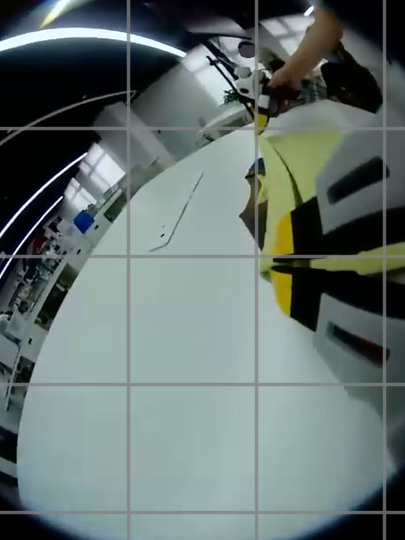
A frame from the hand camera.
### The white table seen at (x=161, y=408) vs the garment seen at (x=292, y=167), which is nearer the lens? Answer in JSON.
{"estimate": "white table"}

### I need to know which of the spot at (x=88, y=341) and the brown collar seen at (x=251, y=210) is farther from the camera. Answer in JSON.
{"estimate": "spot at (x=88, y=341)"}

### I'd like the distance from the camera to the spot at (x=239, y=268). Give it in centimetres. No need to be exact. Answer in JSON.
{"estimate_cm": 20}

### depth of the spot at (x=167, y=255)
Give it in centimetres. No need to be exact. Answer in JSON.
{"estimate_cm": 31}

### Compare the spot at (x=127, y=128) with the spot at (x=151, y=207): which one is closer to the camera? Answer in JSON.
{"estimate": "spot at (x=151, y=207)"}

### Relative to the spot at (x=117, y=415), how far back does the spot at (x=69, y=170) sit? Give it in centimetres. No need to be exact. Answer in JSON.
{"estimate_cm": 437}

